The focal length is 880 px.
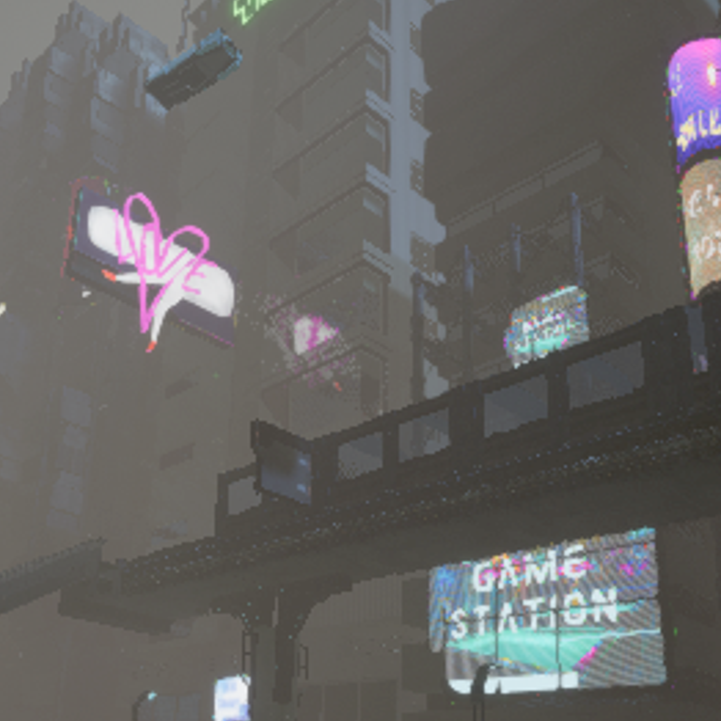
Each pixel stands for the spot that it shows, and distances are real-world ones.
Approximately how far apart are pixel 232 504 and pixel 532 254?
83.0 ft

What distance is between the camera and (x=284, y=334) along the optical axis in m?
62.3

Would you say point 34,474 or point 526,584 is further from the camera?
point 34,474

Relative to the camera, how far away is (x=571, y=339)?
3841cm

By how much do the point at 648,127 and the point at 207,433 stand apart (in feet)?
106

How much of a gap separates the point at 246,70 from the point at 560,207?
43881 mm

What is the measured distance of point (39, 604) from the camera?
65484 mm

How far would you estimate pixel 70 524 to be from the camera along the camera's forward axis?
70.0 meters

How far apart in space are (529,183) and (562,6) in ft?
26.8

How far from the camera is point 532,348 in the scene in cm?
3951

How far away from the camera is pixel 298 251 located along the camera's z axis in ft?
213

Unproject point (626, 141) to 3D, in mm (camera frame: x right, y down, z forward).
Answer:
(11388, -9390, 46600)

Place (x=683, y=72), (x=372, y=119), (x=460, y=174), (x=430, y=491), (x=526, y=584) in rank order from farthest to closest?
(x=372, y=119) > (x=460, y=174) > (x=683, y=72) > (x=526, y=584) > (x=430, y=491)

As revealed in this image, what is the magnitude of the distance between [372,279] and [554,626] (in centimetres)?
2991

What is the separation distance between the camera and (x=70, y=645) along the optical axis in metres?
65.6

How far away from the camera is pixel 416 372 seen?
43.5 m

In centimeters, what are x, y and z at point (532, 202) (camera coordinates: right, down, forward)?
(745, -693, 4633)

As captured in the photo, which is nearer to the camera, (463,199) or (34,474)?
(463,199)

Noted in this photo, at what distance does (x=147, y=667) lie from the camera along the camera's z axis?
6451cm

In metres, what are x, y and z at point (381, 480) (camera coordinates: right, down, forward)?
(0.55, 4.15, 30.43)

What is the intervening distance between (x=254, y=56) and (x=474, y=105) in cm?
3215

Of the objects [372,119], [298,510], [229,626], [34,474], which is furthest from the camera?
[34,474]

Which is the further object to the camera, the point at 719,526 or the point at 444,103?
the point at 444,103
